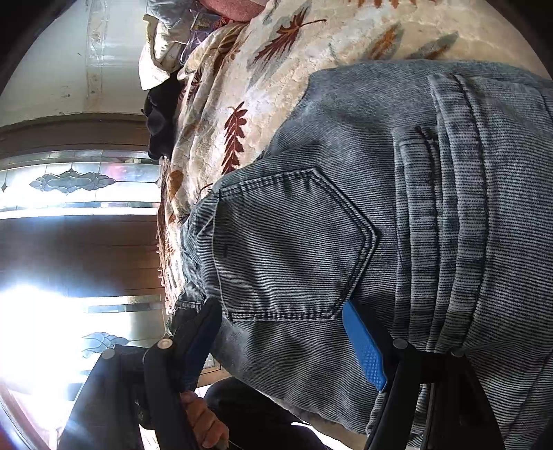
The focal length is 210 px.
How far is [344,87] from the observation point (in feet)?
0.344

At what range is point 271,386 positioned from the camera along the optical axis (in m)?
0.138

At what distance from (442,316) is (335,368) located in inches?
2.81

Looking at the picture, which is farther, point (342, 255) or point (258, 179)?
point (258, 179)

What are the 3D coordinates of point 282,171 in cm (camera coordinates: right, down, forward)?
(0.2, -5.0, 14.2)

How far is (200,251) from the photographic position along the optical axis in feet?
0.658

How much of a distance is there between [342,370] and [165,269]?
59.1 cm

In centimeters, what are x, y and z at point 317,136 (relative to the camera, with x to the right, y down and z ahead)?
(2.5, -7.0, 12.5)

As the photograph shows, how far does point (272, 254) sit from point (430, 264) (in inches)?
4.09

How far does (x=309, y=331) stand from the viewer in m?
0.132

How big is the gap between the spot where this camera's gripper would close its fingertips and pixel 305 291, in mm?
17

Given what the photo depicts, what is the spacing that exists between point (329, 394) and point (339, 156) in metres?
0.147

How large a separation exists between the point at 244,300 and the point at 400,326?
12.2cm

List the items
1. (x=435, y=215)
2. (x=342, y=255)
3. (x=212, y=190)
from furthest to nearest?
1. (x=212, y=190)
2. (x=342, y=255)
3. (x=435, y=215)

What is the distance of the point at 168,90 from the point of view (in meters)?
0.497

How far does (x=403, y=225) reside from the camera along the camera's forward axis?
0.297ft

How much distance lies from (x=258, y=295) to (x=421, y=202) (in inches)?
5.17

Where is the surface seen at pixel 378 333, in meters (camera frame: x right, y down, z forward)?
(0.043, 0.039, 0.079)

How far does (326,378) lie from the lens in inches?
4.44

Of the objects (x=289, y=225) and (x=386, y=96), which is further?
(x=289, y=225)

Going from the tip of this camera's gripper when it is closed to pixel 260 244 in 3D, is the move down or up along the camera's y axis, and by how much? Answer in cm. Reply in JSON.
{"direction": "up", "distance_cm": 3.6}

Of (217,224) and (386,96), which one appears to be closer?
(386,96)

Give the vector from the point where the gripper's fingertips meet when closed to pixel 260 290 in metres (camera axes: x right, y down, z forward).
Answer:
(-0.016, 0.000, 0.033)

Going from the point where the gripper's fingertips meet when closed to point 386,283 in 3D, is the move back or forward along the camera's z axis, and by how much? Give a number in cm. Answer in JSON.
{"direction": "back", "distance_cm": 3.1}

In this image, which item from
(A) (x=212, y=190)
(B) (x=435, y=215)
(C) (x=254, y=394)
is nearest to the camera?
(B) (x=435, y=215)

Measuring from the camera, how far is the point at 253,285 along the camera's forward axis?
16.6cm

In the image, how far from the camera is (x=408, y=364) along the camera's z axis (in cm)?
5.9
